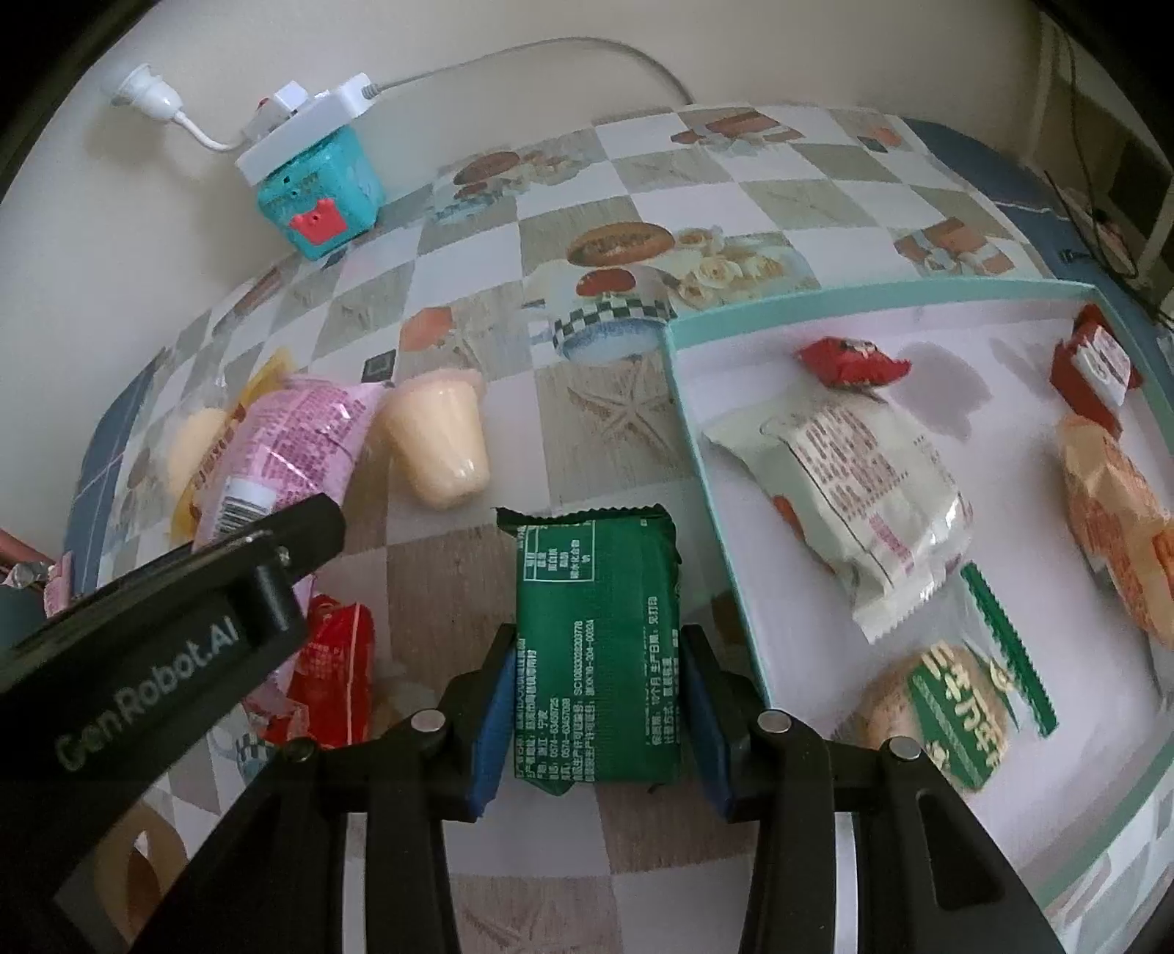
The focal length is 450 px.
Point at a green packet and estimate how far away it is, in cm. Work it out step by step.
Location: (599, 646)
Opposite edges: (514, 652), (678, 641)
Size in pixels = √((678 - 514)² + (652 - 641)²) = 164 px
True size ≈ 3.9 cm
Depth = focal length × true size / size in pixels = 450 × 3.9 / 164 = 10.7 cm
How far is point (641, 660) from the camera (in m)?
0.101
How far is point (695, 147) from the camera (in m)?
0.225
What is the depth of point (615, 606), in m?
0.107
